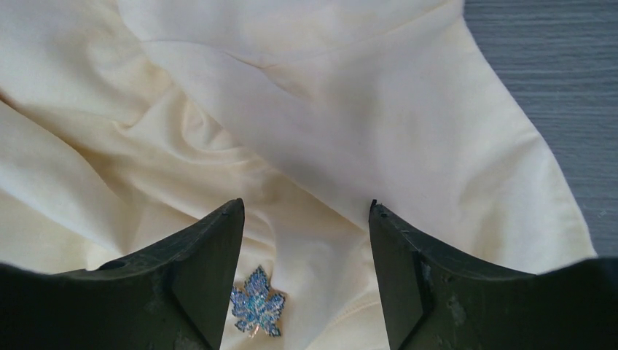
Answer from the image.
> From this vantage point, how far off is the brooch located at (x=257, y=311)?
7.9 inches
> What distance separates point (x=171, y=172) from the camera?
7.3 inches
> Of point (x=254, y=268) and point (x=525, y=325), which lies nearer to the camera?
point (x=525, y=325)
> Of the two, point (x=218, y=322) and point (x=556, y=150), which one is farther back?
point (x=556, y=150)
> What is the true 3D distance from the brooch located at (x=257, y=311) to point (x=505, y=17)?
8.7 inches
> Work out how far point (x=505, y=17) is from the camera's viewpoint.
6.5 inches
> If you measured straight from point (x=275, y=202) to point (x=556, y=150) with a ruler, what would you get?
6.3 inches
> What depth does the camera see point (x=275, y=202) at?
7.5 inches
